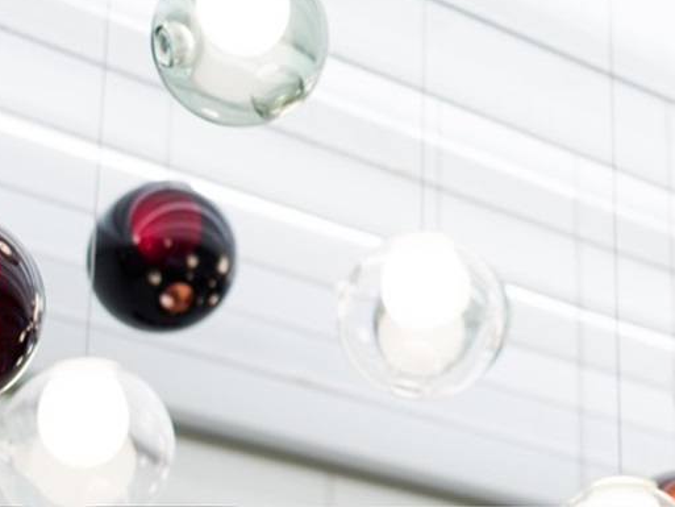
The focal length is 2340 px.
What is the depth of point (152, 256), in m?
4.508
